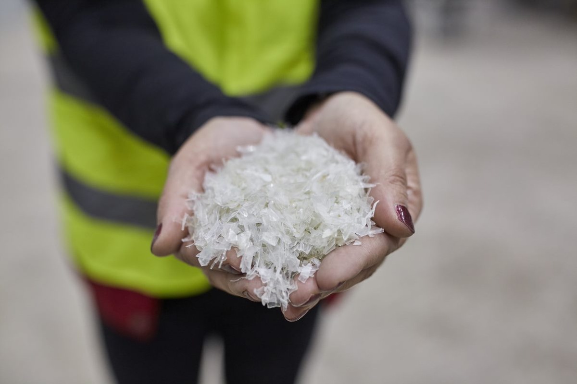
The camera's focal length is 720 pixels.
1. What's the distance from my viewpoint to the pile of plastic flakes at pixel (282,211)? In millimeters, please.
Approx. 443 mm
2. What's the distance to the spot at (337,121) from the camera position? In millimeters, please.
Approx. 480 mm
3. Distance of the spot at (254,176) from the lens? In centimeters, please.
Approx. 46 cm
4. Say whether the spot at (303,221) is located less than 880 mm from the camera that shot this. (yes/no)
Yes
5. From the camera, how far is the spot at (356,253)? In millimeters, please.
Approx. 408 mm
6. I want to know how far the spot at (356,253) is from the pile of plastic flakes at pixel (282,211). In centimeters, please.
Approx. 6 cm
